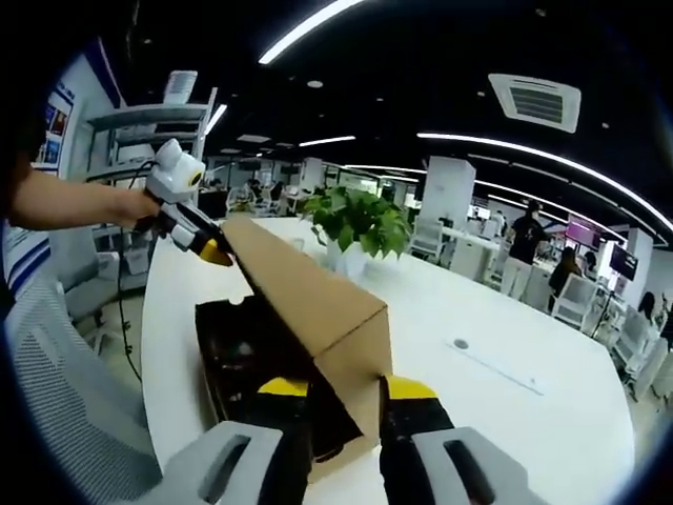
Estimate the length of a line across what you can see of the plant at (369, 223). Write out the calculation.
Real span ≈ 35.4 cm
Opposite edges: (303, 210), (409, 232)
Apparent span = √((409 − 303)² + (232 − 210)²) = 108 px
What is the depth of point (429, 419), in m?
0.064
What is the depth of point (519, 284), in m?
2.125
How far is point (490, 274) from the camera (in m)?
2.646
